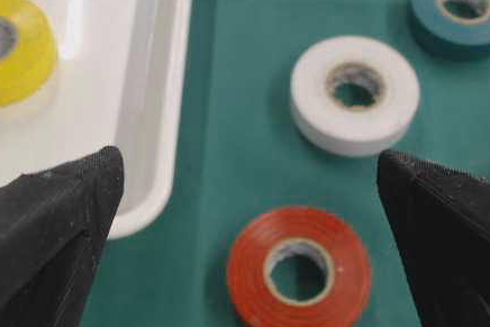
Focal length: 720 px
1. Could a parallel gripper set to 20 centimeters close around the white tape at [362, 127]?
Yes
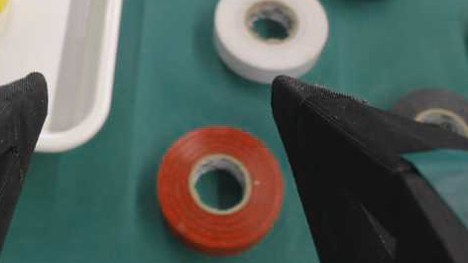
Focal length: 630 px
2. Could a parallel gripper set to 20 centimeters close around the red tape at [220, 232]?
Yes
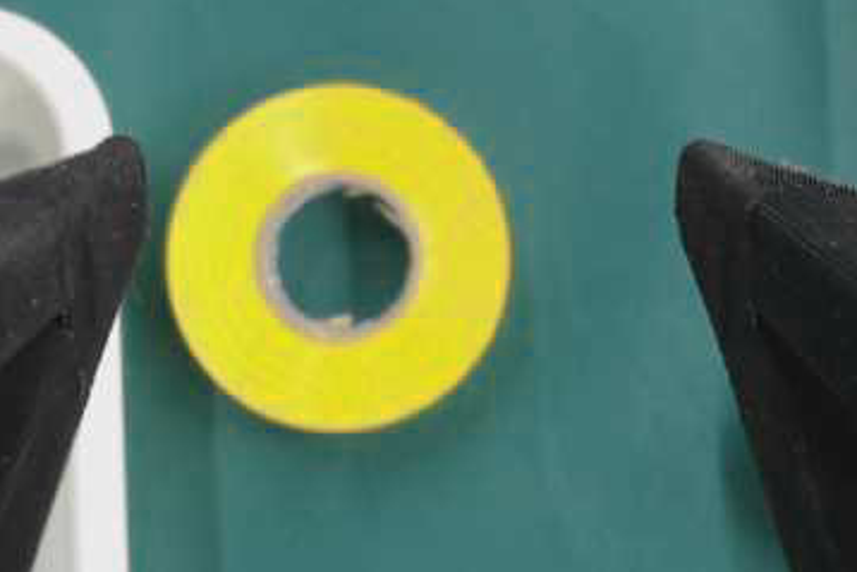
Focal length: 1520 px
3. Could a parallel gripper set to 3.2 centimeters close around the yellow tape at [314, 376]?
No
